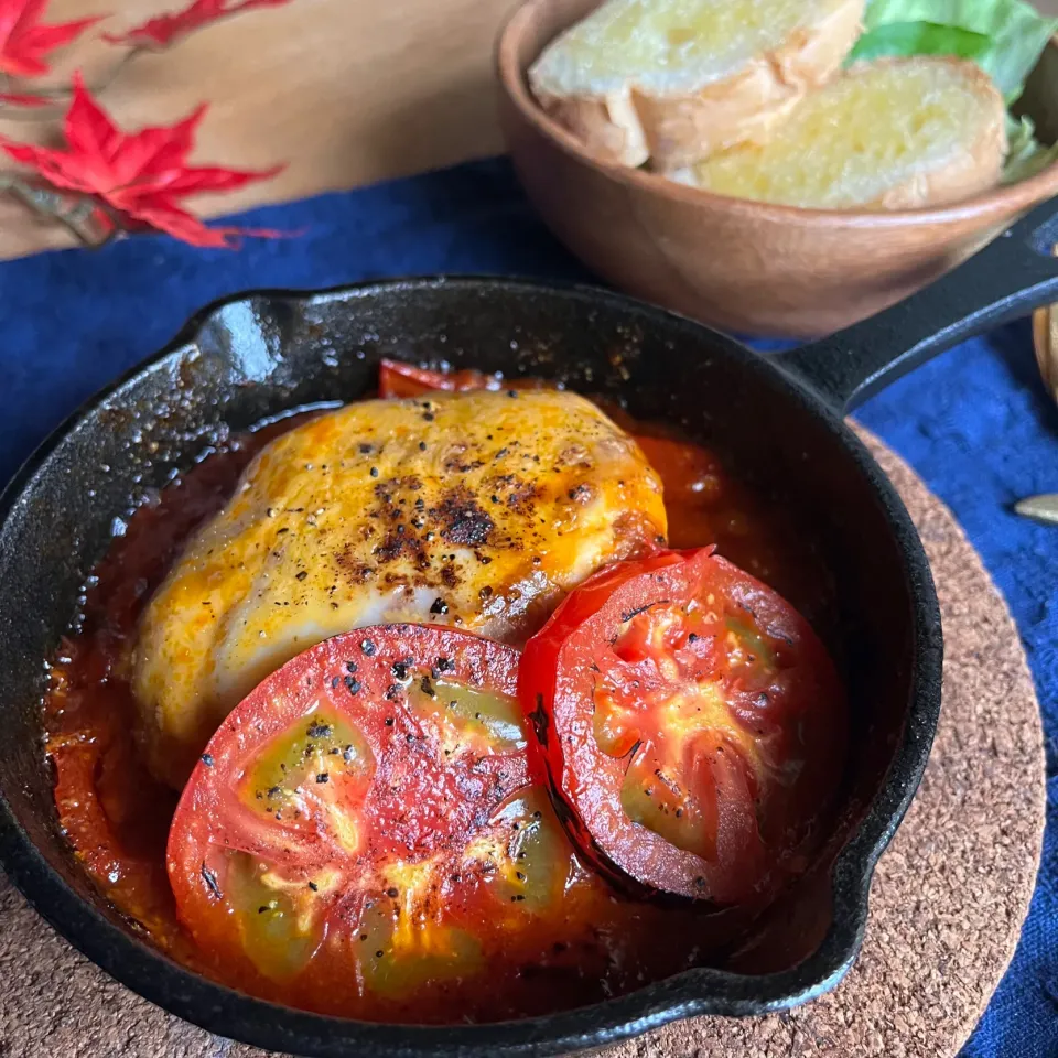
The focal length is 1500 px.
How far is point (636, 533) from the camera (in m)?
0.257
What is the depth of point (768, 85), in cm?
31.6
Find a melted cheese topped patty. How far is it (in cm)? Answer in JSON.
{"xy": [388, 544], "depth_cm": 25.3}
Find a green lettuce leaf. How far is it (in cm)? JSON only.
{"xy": [919, 41], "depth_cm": 37.0}
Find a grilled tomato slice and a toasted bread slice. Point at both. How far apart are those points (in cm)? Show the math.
Grilled tomato slice: at (363, 817), depth ~ 23.0 cm
Toasted bread slice: at (874, 141), depth ~ 32.6 cm
Offset in the image plane ~ 16.3 cm
Depth offset = 32.6 - 23.0 = 9.6 cm
Straight-line distance = sqrt(offset in the image plane**2 + depth offset**2) = sqrt(16.3**2 + 9.6**2) = 18.9 cm
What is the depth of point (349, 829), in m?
0.230
